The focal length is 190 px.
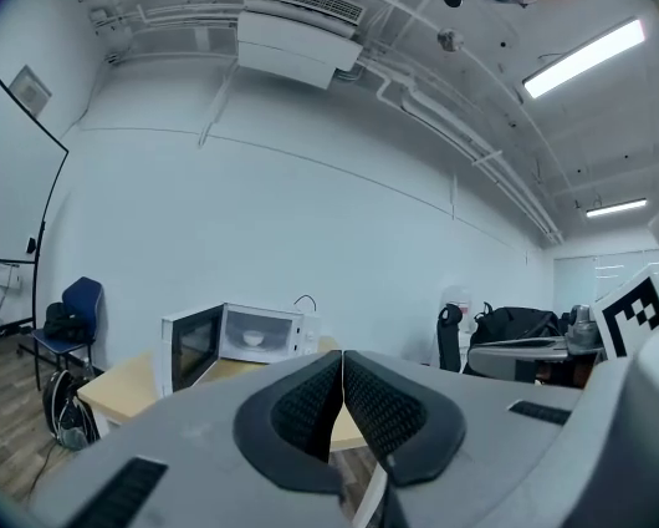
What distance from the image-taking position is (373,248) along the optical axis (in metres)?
1.50

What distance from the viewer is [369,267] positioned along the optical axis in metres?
1.48

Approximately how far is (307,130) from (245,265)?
47.93 inches

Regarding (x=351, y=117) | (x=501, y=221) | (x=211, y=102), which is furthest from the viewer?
(x=501, y=221)

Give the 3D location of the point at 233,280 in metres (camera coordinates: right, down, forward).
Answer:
(-0.637, 0.114, 1.169)

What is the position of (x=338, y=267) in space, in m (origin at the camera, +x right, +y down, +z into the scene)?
(0.070, 0.024, 1.399)

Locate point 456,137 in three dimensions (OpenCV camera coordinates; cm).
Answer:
(120.6, -119.6, 135.6)

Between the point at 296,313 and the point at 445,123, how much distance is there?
1920mm

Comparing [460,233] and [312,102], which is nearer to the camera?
[312,102]

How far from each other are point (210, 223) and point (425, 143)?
2.33 meters

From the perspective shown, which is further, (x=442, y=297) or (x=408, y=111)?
(x=442, y=297)

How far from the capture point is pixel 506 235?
2289 mm

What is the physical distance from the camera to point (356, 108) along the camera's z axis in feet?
5.06

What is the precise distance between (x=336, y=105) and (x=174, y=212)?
1685 mm

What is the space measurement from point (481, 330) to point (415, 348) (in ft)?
2.87

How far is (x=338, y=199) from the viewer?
142.8 centimetres

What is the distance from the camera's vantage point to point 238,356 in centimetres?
68.0

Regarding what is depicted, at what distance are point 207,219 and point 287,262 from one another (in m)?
0.63

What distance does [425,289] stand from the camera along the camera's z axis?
164.8cm

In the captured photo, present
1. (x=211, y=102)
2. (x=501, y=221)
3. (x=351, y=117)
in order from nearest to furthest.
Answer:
(x=211, y=102) → (x=351, y=117) → (x=501, y=221)

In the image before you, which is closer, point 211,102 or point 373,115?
point 211,102

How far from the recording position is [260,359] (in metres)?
0.71

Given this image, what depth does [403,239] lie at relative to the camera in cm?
159.4
